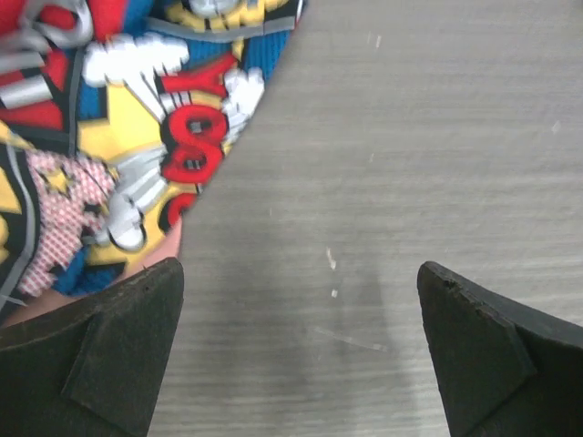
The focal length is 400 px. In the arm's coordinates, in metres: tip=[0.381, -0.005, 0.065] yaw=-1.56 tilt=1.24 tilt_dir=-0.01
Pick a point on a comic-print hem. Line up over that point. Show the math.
Comic-print hem: at (57, 164)
Spot straight below the gripper: (295, 293)
Offset right in the image ≈ -0.110 m
Offset up in the image ≈ 0.052 m
Image right, in the arm's axes = (cos(yaw), sin(yaw)) = (cos(-1.56), sin(-1.56)) = (0.011, -1.000)
Image up, in the arm's axes = (-sin(yaw), cos(yaw)) = (1.000, 0.011)
Move = offset right × image right + offset up × image up = -0.110 × (0.011, -1.000) + 0.052 × (1.000, 0.011) = (0.051, 0.111) m
New position = tip + move = (0.381, -0.005) + (0.051, 0.111) = (0.432, 0.106) m
Distance to move = √(0.051² + 0.111²) = 0.122 m
Lined up to begin with (within 0.02 m)? 0.122 ≥ 0.02, so no
